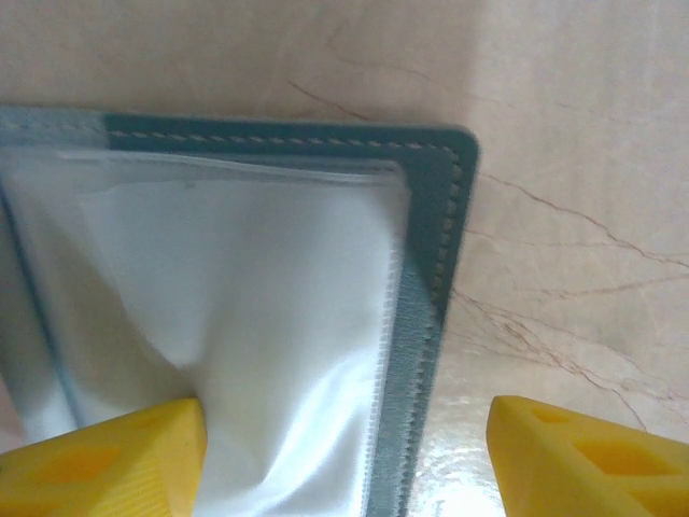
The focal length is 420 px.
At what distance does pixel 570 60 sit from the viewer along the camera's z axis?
0.234ft

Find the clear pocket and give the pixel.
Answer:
[270,303]

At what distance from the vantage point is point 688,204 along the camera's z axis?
0.287 ft

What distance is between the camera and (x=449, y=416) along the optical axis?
10.9cm

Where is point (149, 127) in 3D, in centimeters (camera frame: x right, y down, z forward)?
(-3.1, -2.1, 6.8)

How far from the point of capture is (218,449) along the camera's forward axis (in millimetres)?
100

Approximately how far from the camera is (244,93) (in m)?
0.068

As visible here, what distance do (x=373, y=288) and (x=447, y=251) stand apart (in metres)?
0.017

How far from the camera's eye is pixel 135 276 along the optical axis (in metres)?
0.079

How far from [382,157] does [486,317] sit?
0.045m

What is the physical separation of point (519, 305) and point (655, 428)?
69 millimetres

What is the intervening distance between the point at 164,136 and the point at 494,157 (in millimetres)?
58

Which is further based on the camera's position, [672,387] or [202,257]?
[672,387]

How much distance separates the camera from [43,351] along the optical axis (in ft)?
0.278

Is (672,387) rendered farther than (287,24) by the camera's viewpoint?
Yes

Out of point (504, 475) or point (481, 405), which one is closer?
point (504, 475)

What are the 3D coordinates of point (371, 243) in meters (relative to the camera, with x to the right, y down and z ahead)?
(0.006, -0.003, 0.081)

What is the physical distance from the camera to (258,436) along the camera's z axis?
9.8 cm
